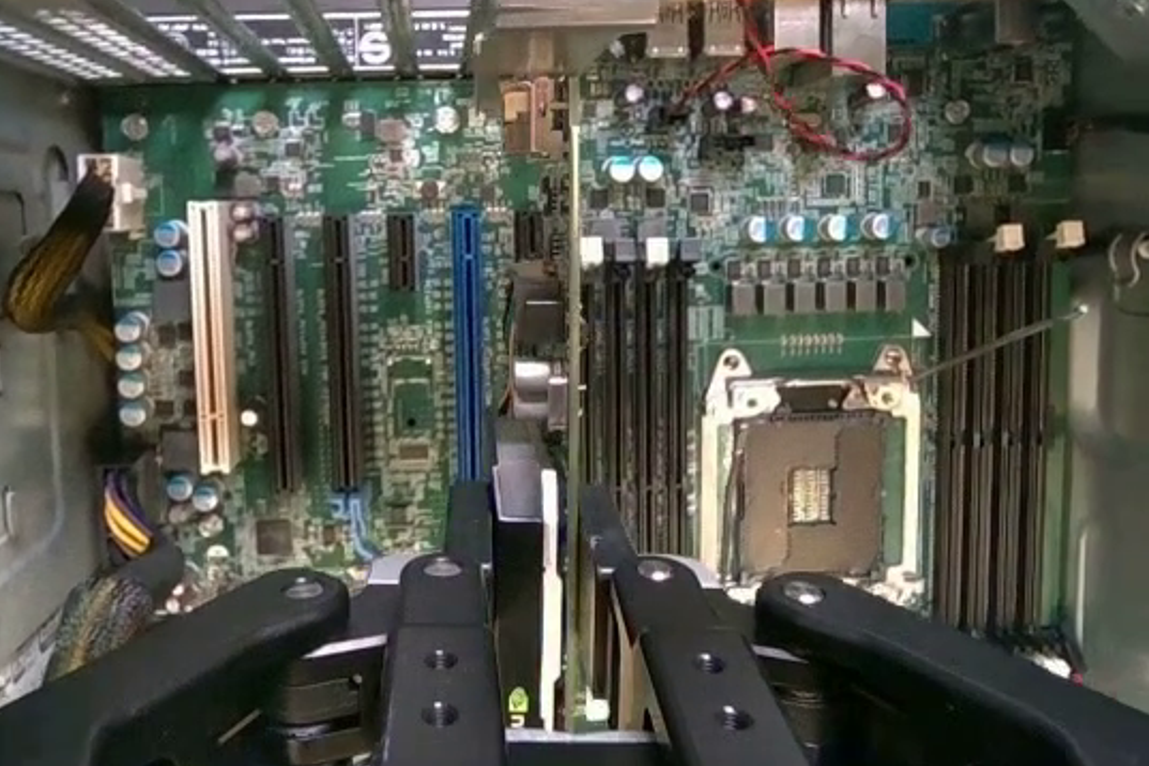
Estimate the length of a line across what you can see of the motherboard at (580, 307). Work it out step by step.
True span ≈ 31.1 cm
Edge pixels: (113, 301), (1046, 314)
Span in pixels = √((1046 − 113)² + (314 − 301)²) = 933 px
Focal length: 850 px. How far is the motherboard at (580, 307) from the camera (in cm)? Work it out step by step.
Distance = focal length × true span / span in pixels = 850 × 31.1 / 933 = 28.3 cm
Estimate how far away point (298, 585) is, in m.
0.105
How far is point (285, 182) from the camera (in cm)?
27.6
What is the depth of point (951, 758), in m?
0.085
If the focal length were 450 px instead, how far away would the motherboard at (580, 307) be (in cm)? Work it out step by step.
Distance = focal length × true span / span in pixels = 450 × 31.1 / 933 = 15.0 cm
